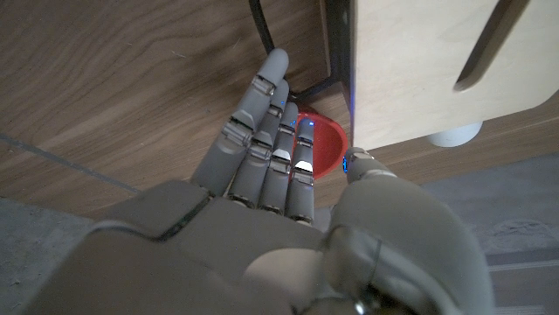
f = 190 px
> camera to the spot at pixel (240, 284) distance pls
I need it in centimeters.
The depth is 5.2 cm.
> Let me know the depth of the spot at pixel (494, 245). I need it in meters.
Roughly 0.434 m from the viewpoint.
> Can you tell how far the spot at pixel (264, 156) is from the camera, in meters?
The depth is 0.114 m.
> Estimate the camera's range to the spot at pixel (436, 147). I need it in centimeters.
Depth: 40.5 cm.
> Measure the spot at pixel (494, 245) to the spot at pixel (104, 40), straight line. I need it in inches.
Around 29.3 in, point to point.
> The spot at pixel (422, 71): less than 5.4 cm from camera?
no
